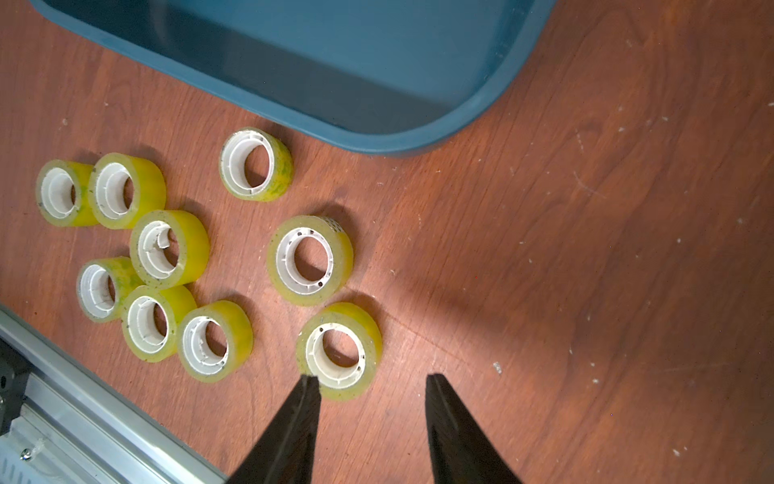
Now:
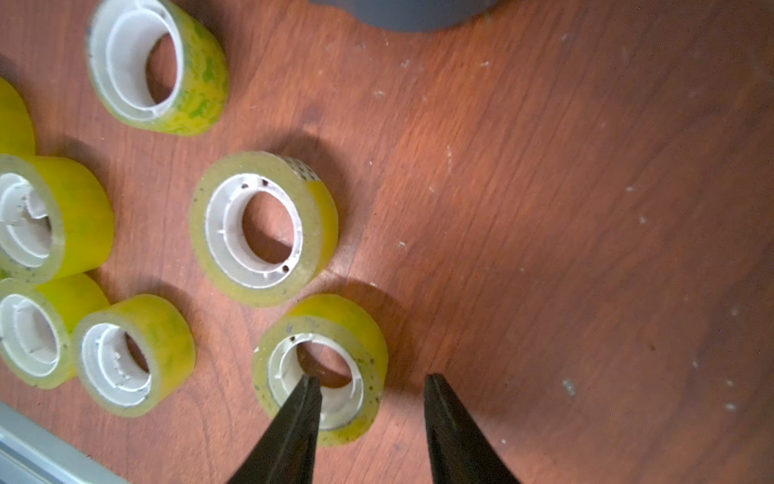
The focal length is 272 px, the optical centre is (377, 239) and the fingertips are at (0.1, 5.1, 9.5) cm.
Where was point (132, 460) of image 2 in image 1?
[195, 426]
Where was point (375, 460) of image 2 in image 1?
[372, 423]
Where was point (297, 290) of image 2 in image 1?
[327, 296]
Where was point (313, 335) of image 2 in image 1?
[336, 325]
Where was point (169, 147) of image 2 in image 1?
[252, 207]
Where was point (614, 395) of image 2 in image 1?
[525, 373]
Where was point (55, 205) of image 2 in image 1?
[184, 241]
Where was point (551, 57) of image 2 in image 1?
[473, 170]
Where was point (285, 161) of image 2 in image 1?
[325, 221]
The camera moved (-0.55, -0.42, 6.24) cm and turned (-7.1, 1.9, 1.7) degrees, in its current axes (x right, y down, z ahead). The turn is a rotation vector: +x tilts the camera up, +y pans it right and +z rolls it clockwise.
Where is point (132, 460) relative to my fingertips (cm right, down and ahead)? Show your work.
Same point in image 1: (195, 426)
Lens distortion: small
Corrected for the turn = (195, 426) rotated by (7.1, -1.9, -1.7) degrees = (201, 388)
Shift in y = 388 - 460 = -72 px
Pixels from centre = 388 - 239 = 149 px
Depth = (focal length * move down - pixels from centre * move ahead) / shift = (272 * (-0.42) - 149 * 6.24) / (-72) = (-114.24 - 929.76) / (-72) = -1044 / (-72) = 14.5 cm
Right of the camera: about -13.1 cm
Down from the camera: about 11.1 cm
Offset = (right, down, depth) - fingertips = (-13.1, 11.1, 14.5) - (0.1, 5.1, 9.5) = (-13.2, 6.0, 5.0) cm
If I closed now, would that point be between the fingertips? no
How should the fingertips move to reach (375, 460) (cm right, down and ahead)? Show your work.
Same point in image 1: (372, 423)
Lens distortion: small
Corrected for the turn = (372, 423) rotated by (7.1, -1.9, -1.7) degrees = (368, 378)
Shift in y = 378 - 460 = -82 px
Pixels from centre = 378 - 239 = 139 px
Depth = (focal length * move down - pixels from centre * move ahead) / shift = (272 * (-0.42) - 139 * 6.24) / (-82) = (-114.24 - 867.36) / (-82) = -981.6 / (-82) = 12.0 cm
Right of the camera: about -0.1 cm
Down from the camera: about 9.1 cm
Offset = (right, down, depth) - fingertips = (-0.1, 9.1, 12.0) - (0.1, 5.1, 9.5) = (-0.2, 4.0, 2.5) cm
If I closed now, would that point be between the fingertips? no
